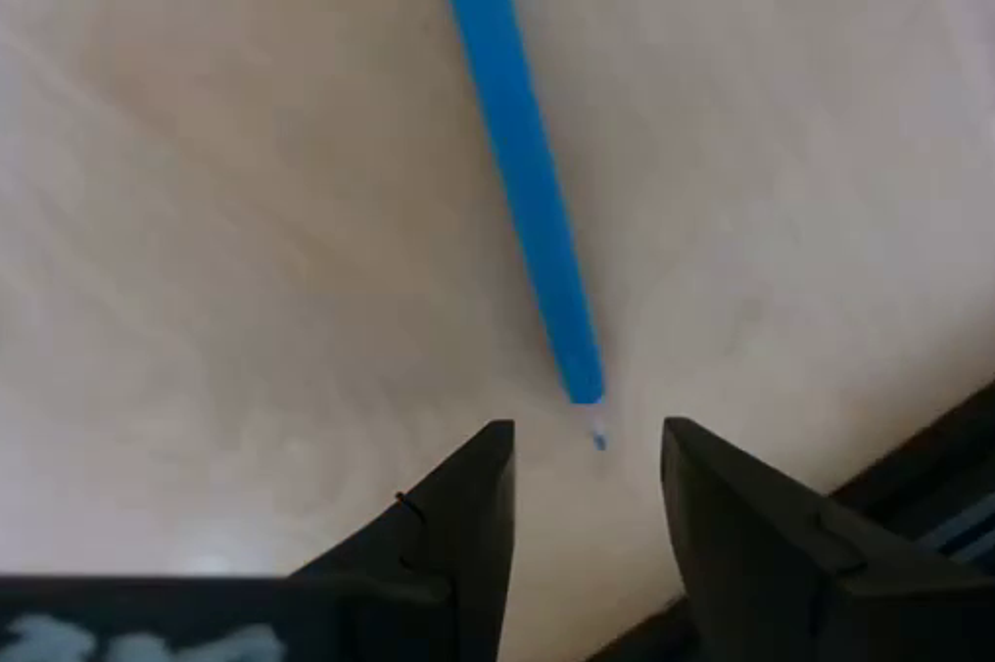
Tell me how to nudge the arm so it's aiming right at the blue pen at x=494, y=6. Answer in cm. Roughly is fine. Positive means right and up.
-1, 7

